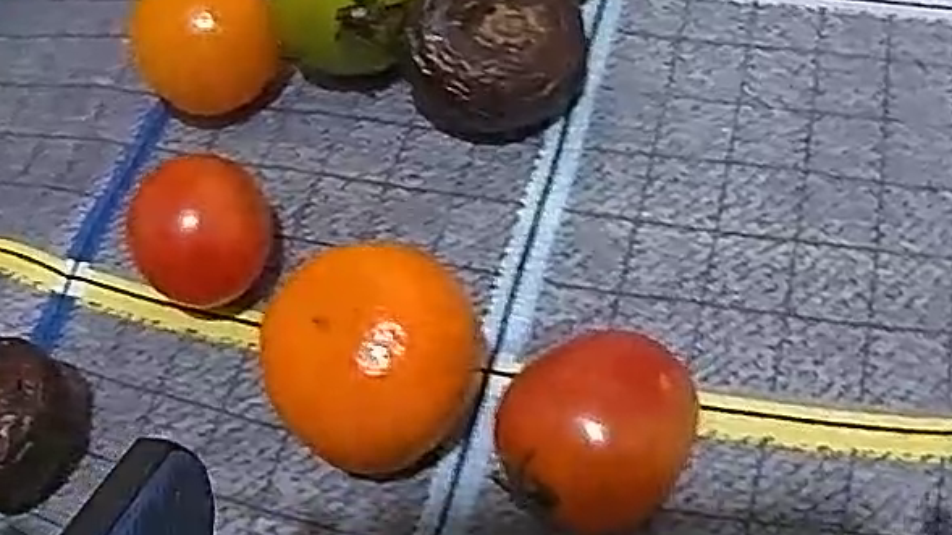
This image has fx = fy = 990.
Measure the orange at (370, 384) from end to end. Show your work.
Actual size ≈ 4.0 cm
Opposite edges: (370, 243), (370, 477)
Apparent size = 477 − 243 = 234 px
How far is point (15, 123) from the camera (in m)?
0.232
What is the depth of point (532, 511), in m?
0.151
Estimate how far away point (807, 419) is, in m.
0.172
